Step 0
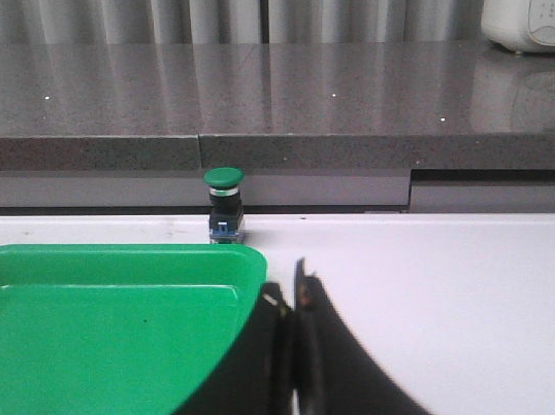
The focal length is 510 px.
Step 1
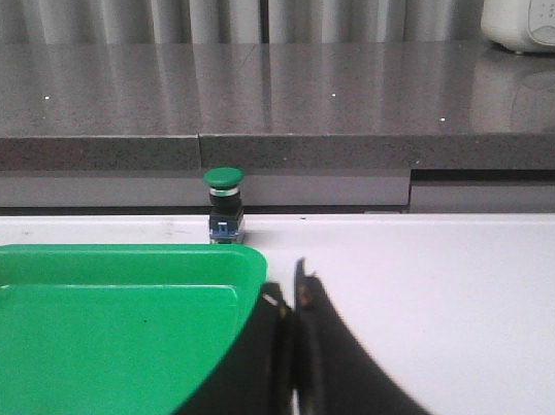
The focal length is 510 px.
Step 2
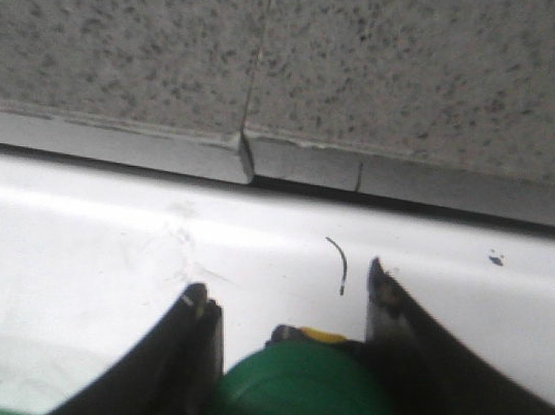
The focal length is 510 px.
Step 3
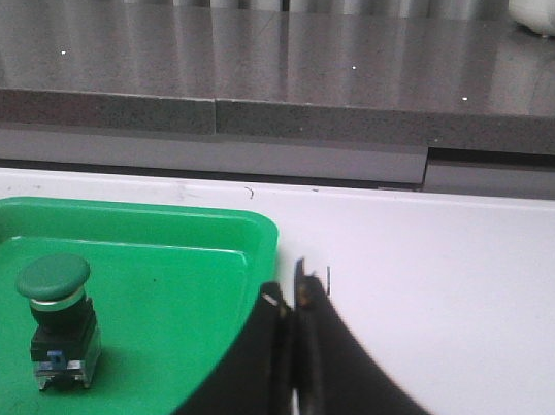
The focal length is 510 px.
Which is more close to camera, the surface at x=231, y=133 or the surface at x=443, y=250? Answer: the surface at x=443, y=250
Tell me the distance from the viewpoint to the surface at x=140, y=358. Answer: around 13.1 inches
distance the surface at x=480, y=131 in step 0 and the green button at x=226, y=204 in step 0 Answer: around 10.5 inches
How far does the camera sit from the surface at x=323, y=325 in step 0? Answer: around 3.6 inches
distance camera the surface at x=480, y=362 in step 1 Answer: around 14.1 inches
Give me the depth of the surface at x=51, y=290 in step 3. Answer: around 10.8 inches
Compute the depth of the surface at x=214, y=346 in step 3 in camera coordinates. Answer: around 13.5 inches
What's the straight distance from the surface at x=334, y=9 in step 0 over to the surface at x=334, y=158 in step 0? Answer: around 25.2 inches
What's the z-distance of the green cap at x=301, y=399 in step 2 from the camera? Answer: around 3.5 inches
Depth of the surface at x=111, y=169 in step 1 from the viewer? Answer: around 21.3 inches
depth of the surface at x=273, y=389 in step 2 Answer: around 3.6 inches
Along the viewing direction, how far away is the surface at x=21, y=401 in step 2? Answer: around 8.8 inches
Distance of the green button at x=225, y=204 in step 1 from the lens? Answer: around 18.8 inches
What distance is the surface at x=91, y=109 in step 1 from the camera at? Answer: around 24.3 inches
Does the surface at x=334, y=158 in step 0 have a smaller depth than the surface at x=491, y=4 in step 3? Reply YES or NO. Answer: YES
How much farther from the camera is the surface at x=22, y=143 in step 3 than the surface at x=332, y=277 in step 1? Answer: 4.4 inches
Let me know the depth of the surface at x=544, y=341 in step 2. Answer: around 8.9 inches
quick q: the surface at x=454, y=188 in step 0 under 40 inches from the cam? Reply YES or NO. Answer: YES
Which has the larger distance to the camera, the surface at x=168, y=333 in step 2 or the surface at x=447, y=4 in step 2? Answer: the surface at x=447, y=4 in step 2
